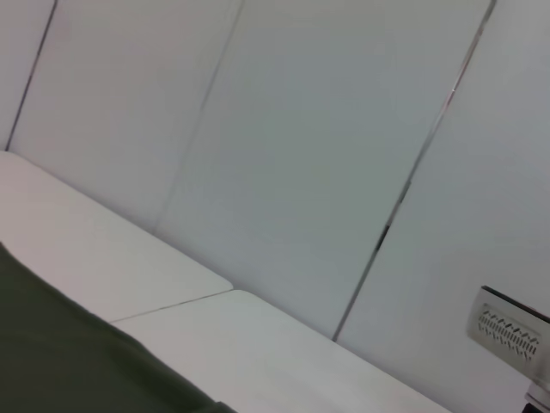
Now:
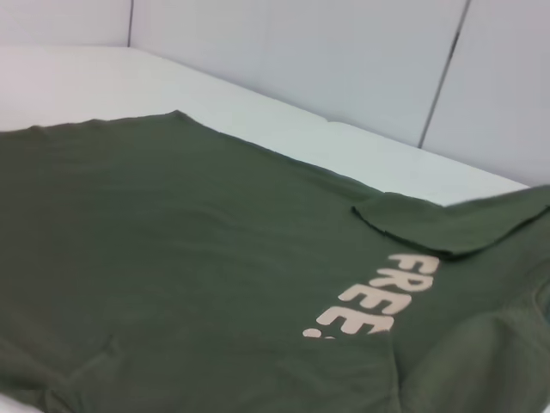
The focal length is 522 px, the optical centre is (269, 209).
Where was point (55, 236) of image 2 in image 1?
out of view
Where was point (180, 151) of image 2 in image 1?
[29, 348]
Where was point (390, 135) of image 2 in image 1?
[301, 319]
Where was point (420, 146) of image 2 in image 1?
[334, 340]
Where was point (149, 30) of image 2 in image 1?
[35, 137]
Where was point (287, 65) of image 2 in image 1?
[194, 215]
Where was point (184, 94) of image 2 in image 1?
[59, 232]
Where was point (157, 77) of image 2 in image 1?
[30, 200]
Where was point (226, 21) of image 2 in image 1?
[131, 150]
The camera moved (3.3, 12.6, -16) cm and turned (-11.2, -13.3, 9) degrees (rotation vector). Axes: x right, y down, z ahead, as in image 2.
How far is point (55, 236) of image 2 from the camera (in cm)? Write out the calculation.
In image 1: out of view, so can't triangulate
Estimated depth: about 44.3 cm
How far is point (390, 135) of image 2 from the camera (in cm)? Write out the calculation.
In image 1: (301, 319)
Lens distortion: small
Without the rotation = (301, 319) rotated by (11.2, 13.3, -9) degrees = (434, 202)
Parallax in y = 202 - 135 = 67 px
Pixels from centre = 202 - 209 = -7 px
Depth = (focal length * move down - pixels from centre * move ahead) / parallax = (522 * 12.6 - (-7) * (-16)) / 67 = (6577.2 - 112) / 67 = 6465.2 / 67 = 96.5 cm
